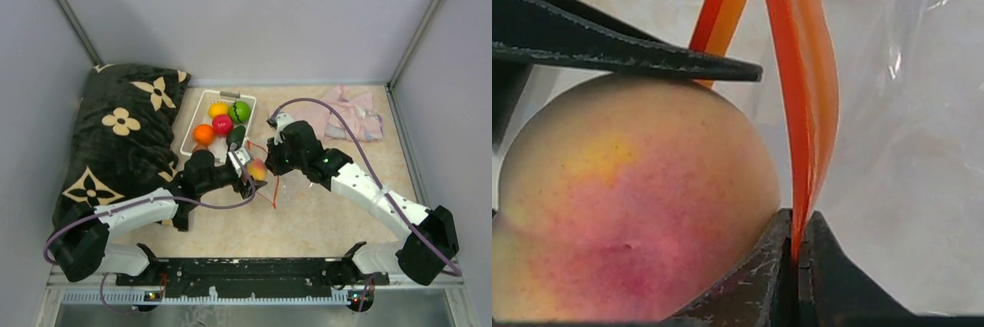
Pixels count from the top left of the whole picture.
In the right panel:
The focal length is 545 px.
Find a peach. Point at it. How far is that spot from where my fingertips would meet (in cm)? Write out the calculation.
Where the fingertips would meet: pixel (799, 214), depth ≈ 14.9 cm
Peach: pixel (627, 205), depth ≈ 11.6 cm
Ahead = object depth − fingertip depth = 11.6 − 14.9 = -3.3 cm
Right of the fingertips ≈ -3.6 cm
Down from the fingertips ≈ -0.6 cm
Straight-line distance = √(ahead² + right² + down²) = √((-3.3)² + (-3.6)² + (-0.6)²) = 4.9 cm
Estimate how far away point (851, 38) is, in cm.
32.2
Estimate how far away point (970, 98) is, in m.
0.302
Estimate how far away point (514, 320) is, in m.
0.118
